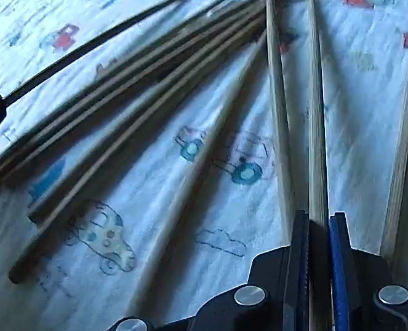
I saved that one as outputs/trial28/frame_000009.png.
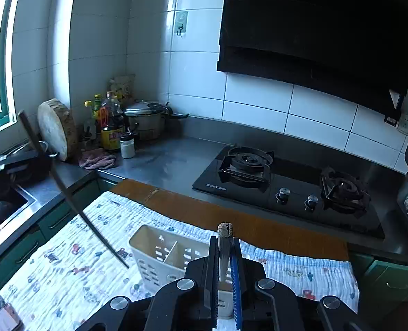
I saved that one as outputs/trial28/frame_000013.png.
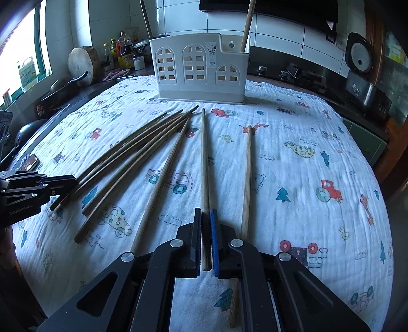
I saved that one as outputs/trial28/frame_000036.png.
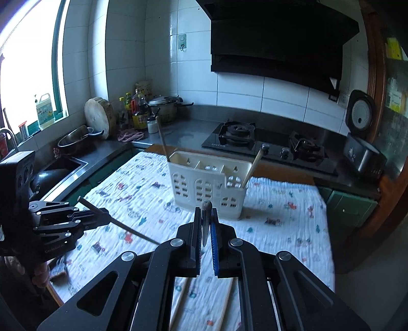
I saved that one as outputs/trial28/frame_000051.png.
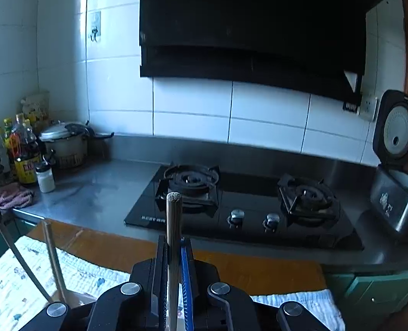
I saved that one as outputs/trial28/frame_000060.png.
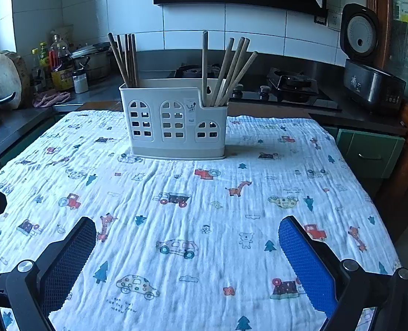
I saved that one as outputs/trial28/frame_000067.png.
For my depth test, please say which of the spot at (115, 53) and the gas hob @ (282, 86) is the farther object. Measured from the camera, the farther of the spot at (115, 53) and the gas hob @ (282, 86) is the gas hob @ (282, 86).
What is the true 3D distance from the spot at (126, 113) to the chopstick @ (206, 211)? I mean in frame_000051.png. distance from the spot at (126, 113) to the chopstick @ (206, 211) is roughly 1.082 meters
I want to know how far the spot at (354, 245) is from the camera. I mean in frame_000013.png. From the lens, the spot at (354, 245) is about 0.517 meters away.
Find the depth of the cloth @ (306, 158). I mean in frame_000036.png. From where the picture was taken, the cloth @ (306, 158) is about 0.180 meters away.
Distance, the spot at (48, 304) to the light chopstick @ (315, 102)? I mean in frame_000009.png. The distance of the spot at (48, 304) from the light chopstick @ (315, 102) is about 0.156 meters.
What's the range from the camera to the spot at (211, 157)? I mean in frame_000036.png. Seen from the camera, the spot at (211, 157) lies at a depth of 0.180 meters.
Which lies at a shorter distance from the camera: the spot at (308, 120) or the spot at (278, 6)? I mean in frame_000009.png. Between the spot at (308, 120) and the spot at (278, 6), the one closer to the camera is the spot at (308, 120).
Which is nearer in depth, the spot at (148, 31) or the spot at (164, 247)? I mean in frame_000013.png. Of the spot at (148, 31) and the spot at (164, 247), the lower depth value goes to the spot at (164, 247).
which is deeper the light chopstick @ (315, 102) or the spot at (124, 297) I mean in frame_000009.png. Of the light chopstick @ (315, 102) and the spot at (124, 297), the camera is farther from the light chopstick @ (315, 102).
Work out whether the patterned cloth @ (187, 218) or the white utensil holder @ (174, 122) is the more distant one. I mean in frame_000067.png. Between the patterned cloth @ (187, 218) and the white utensil holder @ (174, 122), the object deeper in the scene is the white utensil holder.
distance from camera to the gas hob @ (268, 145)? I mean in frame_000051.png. Looking through the camera, the gas hob @ (268, 145) is about 0.738 meters away.
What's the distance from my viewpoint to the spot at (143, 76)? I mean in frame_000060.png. From the lens, the spot at (143, 76) is about 0.868 meters away.
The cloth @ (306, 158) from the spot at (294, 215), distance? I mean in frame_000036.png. Going straight from the cloth @ (306, 158) to the spot at (294, 215) covers 0.095 meters.
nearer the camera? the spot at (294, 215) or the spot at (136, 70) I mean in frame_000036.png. Of the spot at (136, 70) and the spot at (294, 215), the one nearer the lens is the spot at (294, 215).
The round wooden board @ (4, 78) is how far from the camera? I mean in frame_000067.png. The camera sees the round wooden board @ (4, 78) at a depth of 0.640 meters.
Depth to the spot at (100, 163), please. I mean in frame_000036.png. Measured from the camera, the spot at (100, 163) is 0.177 meters away.
